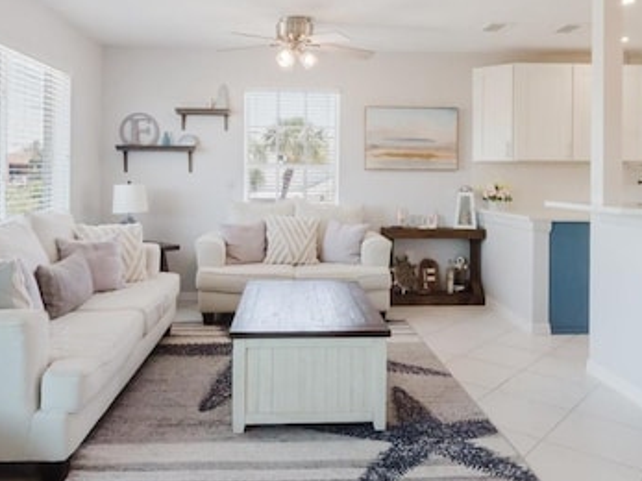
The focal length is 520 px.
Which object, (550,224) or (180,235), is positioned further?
(180,235)

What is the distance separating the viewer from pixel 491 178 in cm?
534

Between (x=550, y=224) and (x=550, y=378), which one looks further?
(x=550, y=224)

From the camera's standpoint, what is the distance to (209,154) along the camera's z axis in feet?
16.8

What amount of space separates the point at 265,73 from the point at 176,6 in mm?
1482

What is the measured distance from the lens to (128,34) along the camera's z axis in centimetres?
448

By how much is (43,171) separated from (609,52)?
4.11 meters

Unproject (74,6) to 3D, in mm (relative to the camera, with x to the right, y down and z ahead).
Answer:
(-1865, -1775, 3715)

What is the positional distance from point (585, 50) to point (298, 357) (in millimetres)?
4563

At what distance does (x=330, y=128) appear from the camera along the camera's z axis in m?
5.20

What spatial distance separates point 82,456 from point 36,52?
113 inches

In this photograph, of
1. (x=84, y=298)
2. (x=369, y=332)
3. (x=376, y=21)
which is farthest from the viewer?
(x=376, y=21)

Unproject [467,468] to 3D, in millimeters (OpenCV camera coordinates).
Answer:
(610, 949, 2304)

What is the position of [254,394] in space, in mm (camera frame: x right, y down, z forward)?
(-323, 724, 2544)

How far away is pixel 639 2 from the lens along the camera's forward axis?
3.61 m

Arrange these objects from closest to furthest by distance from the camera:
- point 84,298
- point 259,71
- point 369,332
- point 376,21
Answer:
1. point 369,332
2. point 84,298
3. point 376,21
4. point 259,71

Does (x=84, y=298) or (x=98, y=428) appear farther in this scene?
(x=84, y=298)

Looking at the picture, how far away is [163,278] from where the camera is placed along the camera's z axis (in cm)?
398

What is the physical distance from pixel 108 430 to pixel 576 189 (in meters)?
4.86

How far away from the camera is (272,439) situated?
8.31 feet

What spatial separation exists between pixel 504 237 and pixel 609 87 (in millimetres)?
1784

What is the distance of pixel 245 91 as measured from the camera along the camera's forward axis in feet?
16.6

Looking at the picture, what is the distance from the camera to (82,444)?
2.44 metres
